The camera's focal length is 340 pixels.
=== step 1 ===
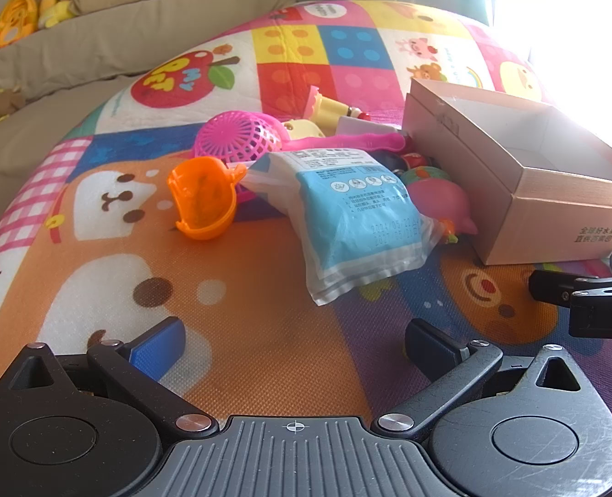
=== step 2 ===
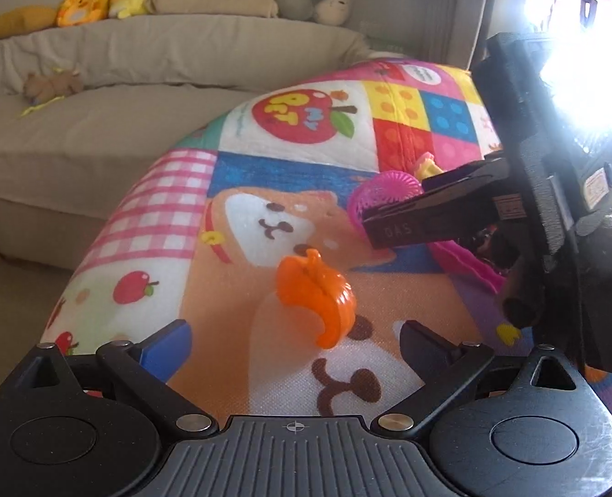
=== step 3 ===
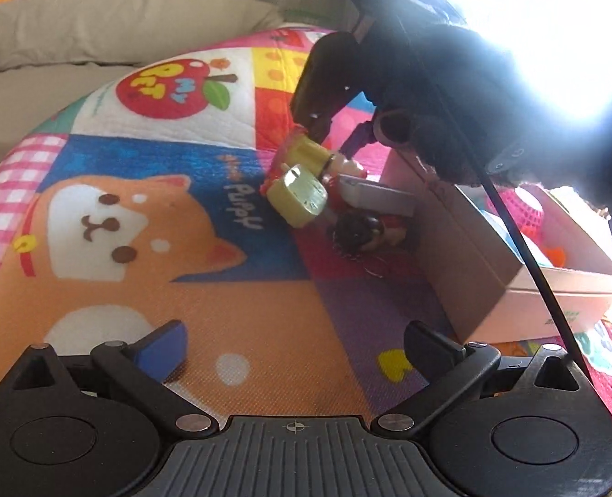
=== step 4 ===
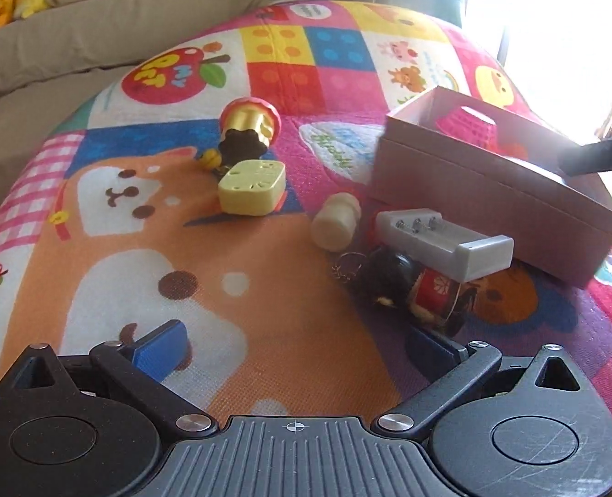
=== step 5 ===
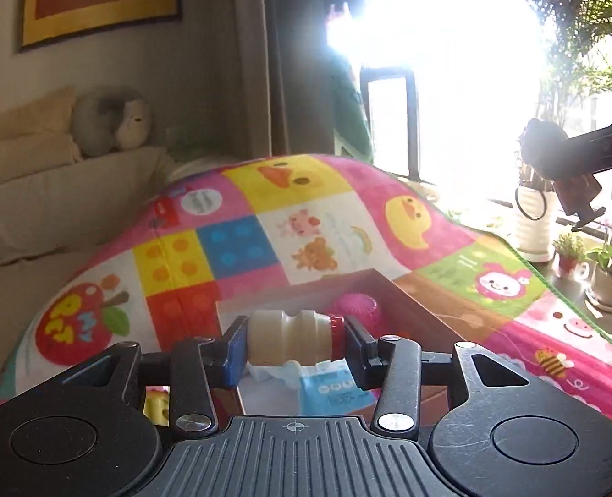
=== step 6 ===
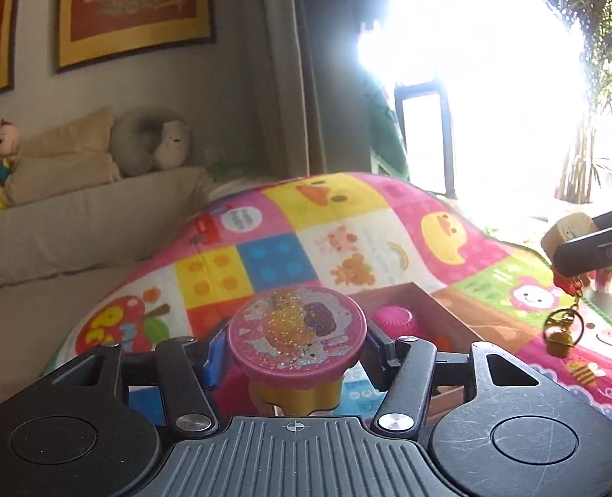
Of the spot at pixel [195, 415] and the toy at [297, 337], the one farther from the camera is the toy at [297, 337].
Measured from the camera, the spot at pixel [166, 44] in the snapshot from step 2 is 98.5cm away.
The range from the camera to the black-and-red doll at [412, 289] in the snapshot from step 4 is 17.0cm.
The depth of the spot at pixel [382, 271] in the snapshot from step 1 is 15.8cm.
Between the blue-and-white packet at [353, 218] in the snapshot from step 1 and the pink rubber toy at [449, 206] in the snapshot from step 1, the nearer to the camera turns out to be the blue-and-white packet.
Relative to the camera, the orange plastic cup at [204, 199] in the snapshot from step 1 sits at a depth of 20.2cm.
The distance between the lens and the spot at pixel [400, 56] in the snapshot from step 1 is 45.0cm.
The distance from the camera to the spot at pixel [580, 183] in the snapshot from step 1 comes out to 15.8cm.
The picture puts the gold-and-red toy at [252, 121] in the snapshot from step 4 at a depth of 26.5cm.
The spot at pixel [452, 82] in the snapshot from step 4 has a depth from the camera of 51.5cm.
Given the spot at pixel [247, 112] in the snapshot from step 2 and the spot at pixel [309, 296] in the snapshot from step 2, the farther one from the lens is the spot at pixel [247, 112] in the snapshot from step 2.
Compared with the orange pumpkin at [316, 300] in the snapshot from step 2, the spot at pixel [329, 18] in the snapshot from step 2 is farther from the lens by 86.1cm.
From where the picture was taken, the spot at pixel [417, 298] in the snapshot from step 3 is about 22.8cm away.
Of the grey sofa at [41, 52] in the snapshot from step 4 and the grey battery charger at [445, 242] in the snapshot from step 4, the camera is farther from the grey sofa.
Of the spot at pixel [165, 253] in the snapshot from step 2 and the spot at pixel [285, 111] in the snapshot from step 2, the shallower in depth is the spot at pixel [165, 253] in the snapshot from step 2.
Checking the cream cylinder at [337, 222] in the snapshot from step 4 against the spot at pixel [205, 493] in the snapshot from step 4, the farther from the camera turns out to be the cream cylinder at [337, 222] in the snapshot from step 4.
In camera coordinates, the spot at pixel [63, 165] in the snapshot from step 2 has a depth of 60.0cm.
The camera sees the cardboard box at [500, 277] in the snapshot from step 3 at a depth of 17.4cm.
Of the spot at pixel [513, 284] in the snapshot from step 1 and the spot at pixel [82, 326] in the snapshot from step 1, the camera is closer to the spot at pixel [82, 326] in the snapshot from step 1.
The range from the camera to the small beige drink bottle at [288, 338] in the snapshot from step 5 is 11.9cm.
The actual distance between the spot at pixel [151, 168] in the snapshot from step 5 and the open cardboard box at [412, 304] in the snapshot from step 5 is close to 98.1cm.
